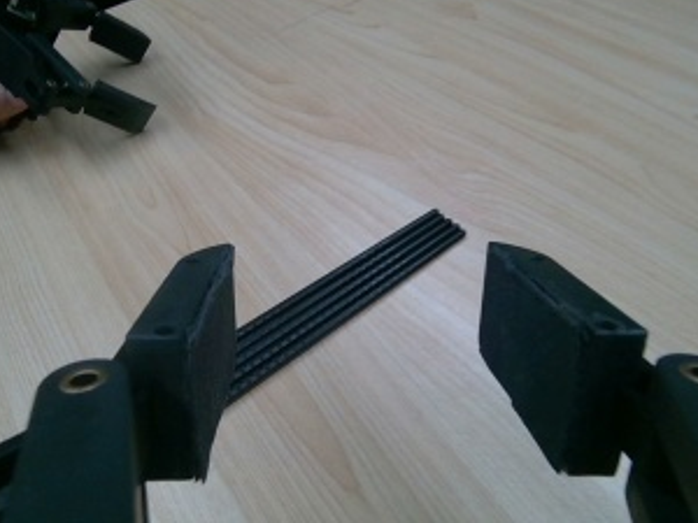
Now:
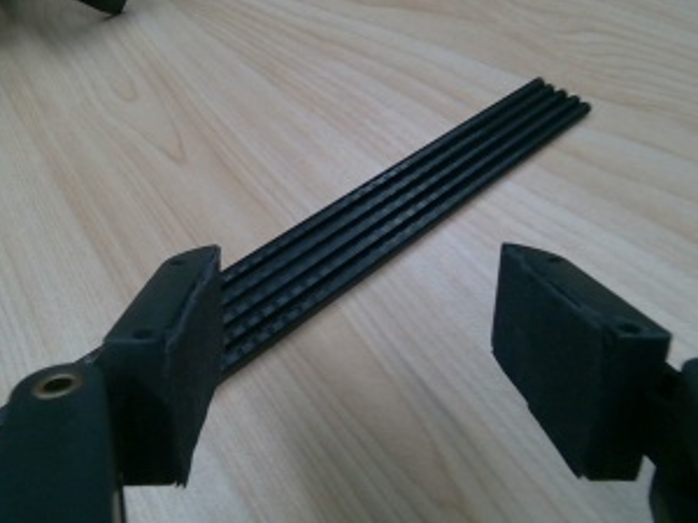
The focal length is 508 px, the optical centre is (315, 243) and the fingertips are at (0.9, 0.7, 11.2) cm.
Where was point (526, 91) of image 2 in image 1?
[427, 217]
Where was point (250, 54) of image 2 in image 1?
[238, 174]
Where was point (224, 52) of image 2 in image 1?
[220, 171]
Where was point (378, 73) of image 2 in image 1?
[329, 196]
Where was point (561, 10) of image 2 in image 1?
[459, 154]
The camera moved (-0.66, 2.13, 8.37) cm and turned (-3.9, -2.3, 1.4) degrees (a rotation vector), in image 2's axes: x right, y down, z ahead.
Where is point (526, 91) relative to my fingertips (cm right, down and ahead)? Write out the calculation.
Match in image 1: (427, 217)
Lens distortion: small
Corrected for the turn = (427, 217) rotated by (3.9, 2.3, -1.4) degrees = (448, 179)
Parallax in y = 179 - 91 = 88 px
Pixels from centre = 179 - 243 = -64 px
Depth = (focal length · move down - pixels from centre · move ahead) / parallax = (508 · 2.13 - (-64) · 8.37) / 88 = (1082.04 - (-535.68)) / 88 = 1617.72 / 88 = 18.4 cm
Right of the camera = (x - centre x) · depth / focal length = (526 - 315) · 18.4 / 508 = 7.6 cm
Down from the camera = (y - centre y) · depth / focal length = (91 - 243) · 18.4 / 508 = -5.5 cm
From the fingertips = (right, down, depth) - fingertips = (7.6, -5.5, 18.4) - (0.9, 0.7, 11.2) = (6.7, -6.2, 7.2) cm
Would closing now pinch that exact spot? no
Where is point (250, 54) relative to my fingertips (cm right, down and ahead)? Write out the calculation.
Match in image 1: (238, 174)
Lens distortion: small
Corrected for the turn = (238, 174) rotated by (3.9, 2.3, -1.4) degrees = (256, 141)
Parallax in y = 141 - 54 = 87 px
Pixels from centre = 141 - 243 = -102 px
Depth = (focal length · move down - pixels from centre · move ahead) / parallax = (508 · 2.13 - (-102) · 8.37) / 87 = (1082.04 - (-853.74)) / 87 = 1935.78 / 87 = 22.3 cm
Right of the camera = (x - centre x) · depth / focal length = (250 - 315) · 22.3 / 508 = -2.9 cm
Down from the camera = (y - centre y) · depth / focal length = (54 - 243) · 22.3 / 508 = -8.3 cm
From the fingertips = (right, down, depth) - fingertips = (-2.9, -8.3, 22.3) - (0.9, 0.7, 11.2) = (-3.8, -9.0, 11.1) cm
Would closing now pinch that exact spot? no
